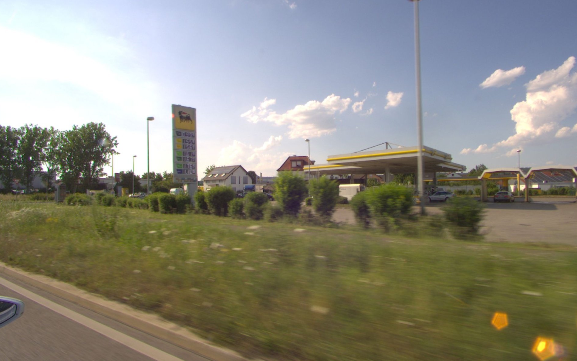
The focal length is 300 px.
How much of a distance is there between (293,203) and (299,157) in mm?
61919

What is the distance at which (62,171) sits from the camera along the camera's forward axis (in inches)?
2774

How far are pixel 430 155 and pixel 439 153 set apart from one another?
3477 millimetres

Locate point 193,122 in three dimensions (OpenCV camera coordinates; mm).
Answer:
(-6444, -3778, 20262)

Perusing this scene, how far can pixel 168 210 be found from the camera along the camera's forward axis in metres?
18.3

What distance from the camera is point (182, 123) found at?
64.8 ft

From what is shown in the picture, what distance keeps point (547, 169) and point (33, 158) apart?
10627cm

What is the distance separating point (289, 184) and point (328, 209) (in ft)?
7.08

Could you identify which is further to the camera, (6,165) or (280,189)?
(6,165)

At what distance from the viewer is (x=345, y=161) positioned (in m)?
34.8

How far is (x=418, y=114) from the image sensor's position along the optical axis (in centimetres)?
1010

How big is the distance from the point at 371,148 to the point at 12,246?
35.6 meters

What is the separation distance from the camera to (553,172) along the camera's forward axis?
123 ft

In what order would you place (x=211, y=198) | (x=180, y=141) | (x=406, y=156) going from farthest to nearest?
(x=406, y=156)
(x=180, y=141)
(x=211, y=198)

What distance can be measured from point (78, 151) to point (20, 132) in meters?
20.4

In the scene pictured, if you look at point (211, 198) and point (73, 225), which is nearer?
point (73, 225)

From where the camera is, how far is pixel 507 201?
38845 mm

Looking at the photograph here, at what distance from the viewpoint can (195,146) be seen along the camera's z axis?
2035cm

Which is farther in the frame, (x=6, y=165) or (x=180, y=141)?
(x=6, y=165)

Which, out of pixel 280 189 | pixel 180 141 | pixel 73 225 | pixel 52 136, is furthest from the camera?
pixel 52 136

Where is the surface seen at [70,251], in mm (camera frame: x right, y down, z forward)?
(-4438, 1384, 6026)

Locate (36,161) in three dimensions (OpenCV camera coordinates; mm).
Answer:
(-65493, -4816, 77406)

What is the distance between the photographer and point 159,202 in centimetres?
1847
